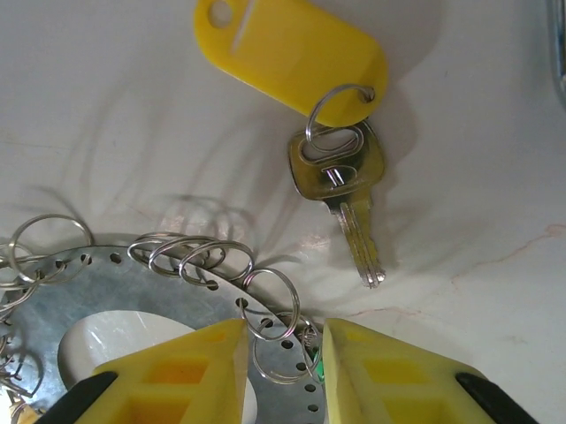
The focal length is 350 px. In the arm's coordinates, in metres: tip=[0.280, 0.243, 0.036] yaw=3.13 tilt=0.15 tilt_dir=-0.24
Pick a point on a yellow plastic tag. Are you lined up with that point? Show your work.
Yellow plastic tag: pixel (305, 62)
Where the gripper would land: (296, 285)
Offset right in the image ~ 0.001 m
Offset up in the image ~ 0.068 m
Image right, in the arm's axes = (cos(yaw), sin(yaw)) = (cos(3.13), sin(3.13)) = (-1.000, 0.012)
Image up, in the arm's axes = (-sin(yaw), cos(yaw)) = (-0.012, -1.000)
Move = offset right * image right + offset up * image up = 0.001 * (-1.000, 0.012) + 0.068 * (-0.012, -1.000) = (-0.002, -0.068) m
Goal = tip + move = (0.280, 0.243) + (-0.002, -0.068) = (0.278, 0.175) m
Distance to move = sqrt((-0.002)**2 + (-0.068)**2) = 0.068 m
Lined up (within 0.02 m)? 0.068 >= 0.02, so no
